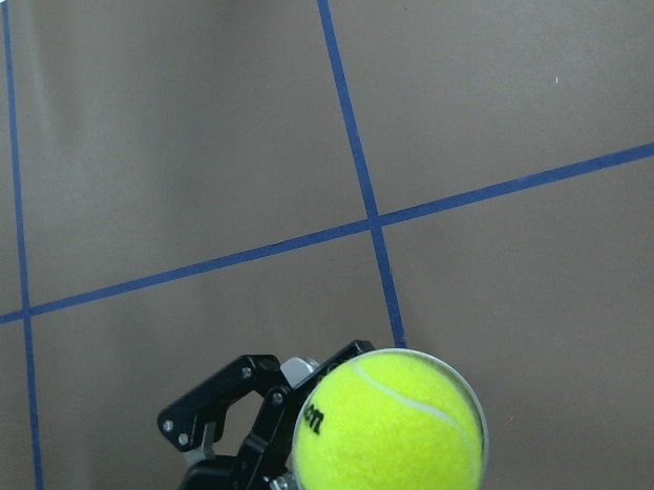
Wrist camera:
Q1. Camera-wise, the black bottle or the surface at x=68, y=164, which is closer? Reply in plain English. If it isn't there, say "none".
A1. none

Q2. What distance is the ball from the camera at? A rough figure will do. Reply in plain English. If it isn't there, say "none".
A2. About 16 centimetres from the camera.

